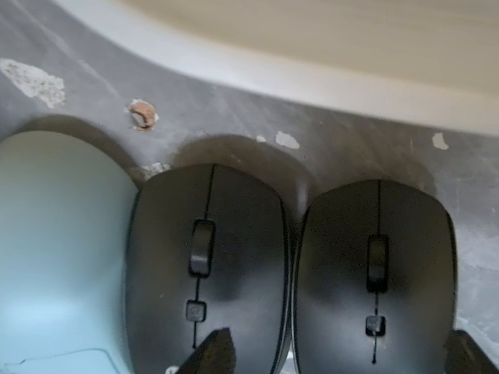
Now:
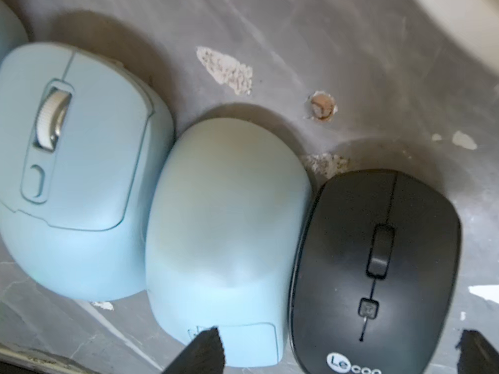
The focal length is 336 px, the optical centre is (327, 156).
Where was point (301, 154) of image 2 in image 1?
[129, 166]
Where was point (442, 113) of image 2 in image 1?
[261, 114]
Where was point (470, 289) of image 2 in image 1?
hidden
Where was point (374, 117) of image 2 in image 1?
[197, 122]
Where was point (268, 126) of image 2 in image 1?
[92, 138]
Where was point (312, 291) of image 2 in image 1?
[139, 305]
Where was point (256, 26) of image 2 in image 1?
[62, 36]
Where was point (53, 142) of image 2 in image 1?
out of view
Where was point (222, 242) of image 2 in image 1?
[22, 264]
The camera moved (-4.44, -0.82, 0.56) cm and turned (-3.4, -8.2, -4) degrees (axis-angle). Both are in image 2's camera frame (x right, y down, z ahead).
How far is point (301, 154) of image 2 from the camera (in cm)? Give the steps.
In image 1: (129, 166)
Lens distortion: small
With the camera's turn undone = (129, 166) rotated by (3.4, 8.2, 4) degrees = (189, 135)
Parallax in x = 189 - 301 = -112 px
Pixels from centre = 189 - 327 = -138 px
Depth = (focal length × move right - pixels from centre × move ahead) / parallax = (336 × (-4.44) - (-138) × 0.56) / (-112) = (-1491.84 - (-77.28)) / (-112) = -1414.56 / (-112) = 12.6 cm
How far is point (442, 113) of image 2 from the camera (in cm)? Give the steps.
In image 1: (261, 114)
Lens distortion: small
With the camera's turn undone = (261, 114) rotated by (3.4, 8.2, 4) degrees = (313, 92)
Parallax in x = 313 - 442 = -129 px
Pixels from centre = 313 - 327 = -14 px
Depth = (focal length × move right - pixels from centre × move ahead) / parallax = (336 × (-4.44) - (-14) × 0.56) / (-129) = (-1491.84 - (-7.84)) / (-129) = -1484 / (-129) = 11.5 cm
